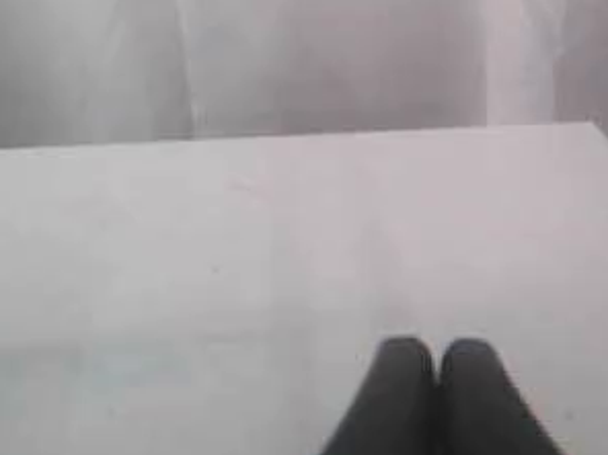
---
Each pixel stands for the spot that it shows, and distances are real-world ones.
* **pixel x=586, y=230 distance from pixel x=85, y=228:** 30.7 cm
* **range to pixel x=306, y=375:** 48.5 cm
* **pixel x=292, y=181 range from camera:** 69.2 cm
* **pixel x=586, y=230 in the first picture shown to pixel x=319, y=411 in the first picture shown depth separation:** 16.8 cm
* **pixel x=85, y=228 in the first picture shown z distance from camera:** 62.3 cm
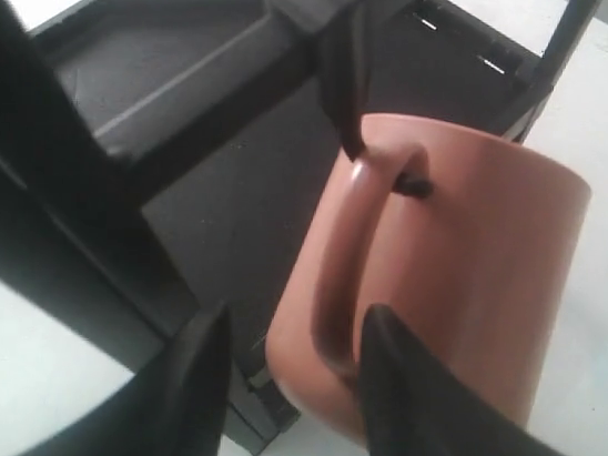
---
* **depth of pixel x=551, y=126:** 47.9 cm
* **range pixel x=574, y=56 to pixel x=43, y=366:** 52.7 cm
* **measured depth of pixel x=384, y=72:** 30.0 cm
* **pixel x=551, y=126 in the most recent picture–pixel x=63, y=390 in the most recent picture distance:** 44.3 cm
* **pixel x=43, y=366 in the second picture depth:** 39.7 cm
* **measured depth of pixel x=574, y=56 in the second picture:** 51.7 cm
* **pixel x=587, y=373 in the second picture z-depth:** 37.8 cm
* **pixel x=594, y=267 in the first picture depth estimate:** 58.3 cm
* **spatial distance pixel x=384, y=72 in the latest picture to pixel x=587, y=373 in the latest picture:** 24.8 cm
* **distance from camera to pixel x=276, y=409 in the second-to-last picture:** 46.2 cm
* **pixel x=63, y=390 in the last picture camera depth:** 38.8 cm
